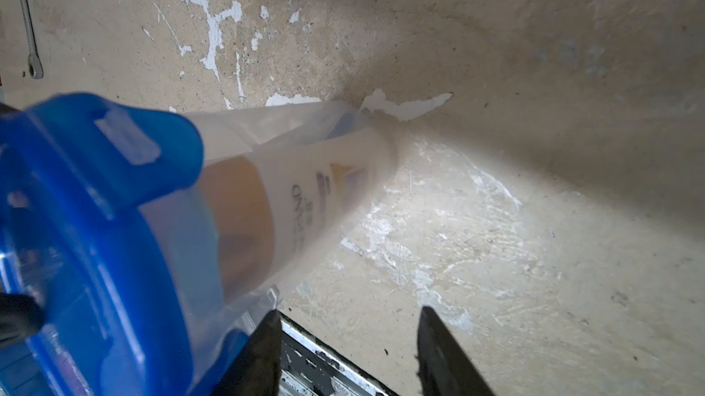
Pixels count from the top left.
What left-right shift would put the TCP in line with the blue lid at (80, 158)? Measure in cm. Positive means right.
-5.2
